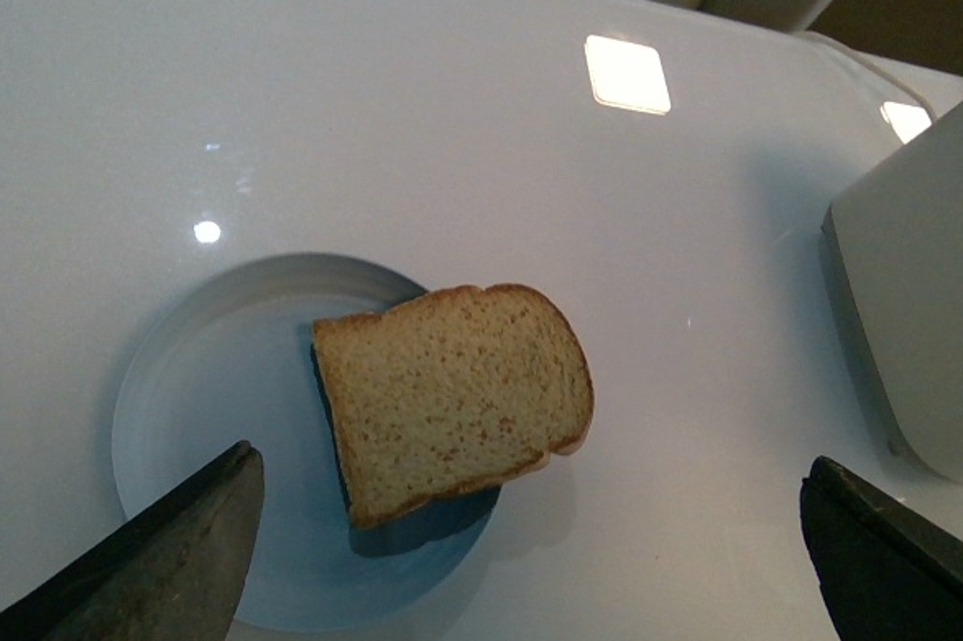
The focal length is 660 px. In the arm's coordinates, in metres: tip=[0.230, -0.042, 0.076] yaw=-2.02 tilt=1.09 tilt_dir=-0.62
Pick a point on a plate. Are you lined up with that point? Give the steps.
Plate: pixel (209, 398)
Going straight down, the gripper lands at: (319, 633)
Offset right in the image ≈ -0.069 m
Offset up in the image ≈ 0.109 m
Image right, in the arm's axes = (cos(yaw), sin(yaw)) = (cos(-2.02), sin(-2.02)) = (-0.434, -0.901)
Image up, in the arm's axes = (-sin(yaw), cos(yaw)) = (0.901, -0.434)
Move = offset right * image right + offset up * image up = -0.069 * (-0.434, -0.901) + 0.109 * (0.901, -0.434) = (0.128, 0.015) m
Goal = tip + move = (0.230, -0.042) + (0.128, 0.015) = (0.358, -0.027) m
Length of the move = sqrt(0.128^2 + 0.015^2) = 0.129 m
Lined up (within 0.02 m)? 0.129 >= 0.02, so no
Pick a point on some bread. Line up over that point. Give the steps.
Bread: pixel (451, 398)
Going straight down, the gripper lands at: (319, 633)
Offset right in the image ≈ 0.052 m
Offset up in the image ≈ 0.114 m
Image right, in the arm's axes = (cos(yaw), sin(yaw)) = (cos(-2.02), sin(-2.02)) = (-0.434, -0.901)
Image up, in the arm's axes = (-sin(yaw), cos(yaw)) = (0.901, -0.434)
Move = offset right * image right + offset up * image up = 0.052 * (-0.434, -0.901) + 0.114 * (0.901, -0.434) = (0.080, -0.096) m
Goal = tip + move = (0.230, -0.042) + (0.080, -0.096) = (0.310, -0.138) m
Length of the move = sqrt(0.080^2 + (-0.096)^2) = 0.125 m
Lined up before moving (within 0.02 m)? 0.125 >= 0.02, so no
